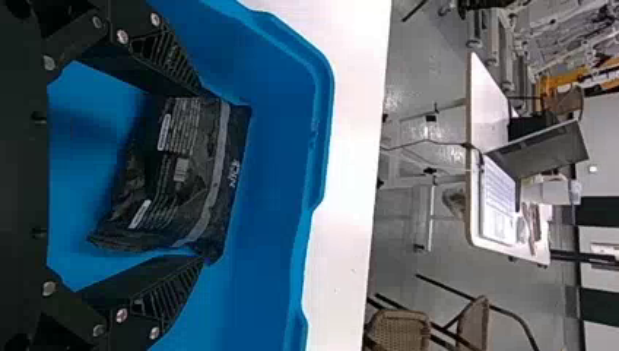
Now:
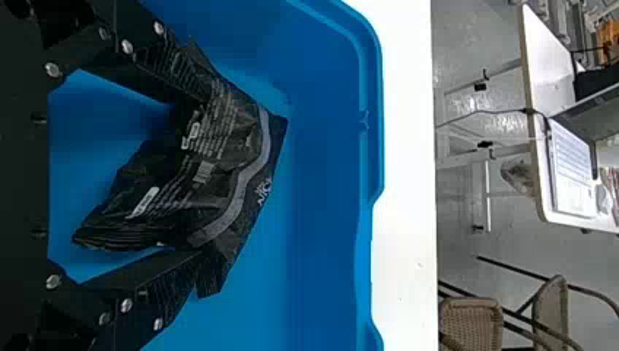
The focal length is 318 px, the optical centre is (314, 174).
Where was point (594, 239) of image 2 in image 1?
[519, 267]
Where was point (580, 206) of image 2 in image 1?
[502, 235]
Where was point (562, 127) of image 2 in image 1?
[494, 164]
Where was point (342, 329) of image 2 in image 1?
[274, 309]
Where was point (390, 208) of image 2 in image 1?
[332, 215]
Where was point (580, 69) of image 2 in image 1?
[514, 115]
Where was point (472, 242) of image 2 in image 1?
[413, 260]
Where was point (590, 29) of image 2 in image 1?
[531, 80]
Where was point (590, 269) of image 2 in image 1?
[512, 294]
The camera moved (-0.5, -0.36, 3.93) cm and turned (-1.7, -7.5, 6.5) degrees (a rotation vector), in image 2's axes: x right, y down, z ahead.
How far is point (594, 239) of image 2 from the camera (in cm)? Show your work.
Match in image 1: (519, 267)
Lens distortion: small
Corrected for the turn = (519, 267) rotated by (1.7, 7.5, -6.5) degrees = (592, 237)
Disparity in x = 592 − 594 = -2 px, too small to triangulate
Depth ≈ 361.4 cm
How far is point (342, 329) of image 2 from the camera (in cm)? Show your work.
Match in image 1: (274, 309)
Lens distortion: small
Corrected for the turn = (274, 309) rotated by (1.7, 7.5, -6.5) degrees = (331, 299)
Disparity in y = 299 − 329 = -30 px
Pixels from centre = 299 − 174 = 125 px
Depth = (focal length × move down − pixels from centre × move ahead) / disparity = (318 × (-0.36) − 125 × 3.93) / (-30) = (-114.48 − 491.25) / (-30) = -605.73 / (-30) = 20.2 cm
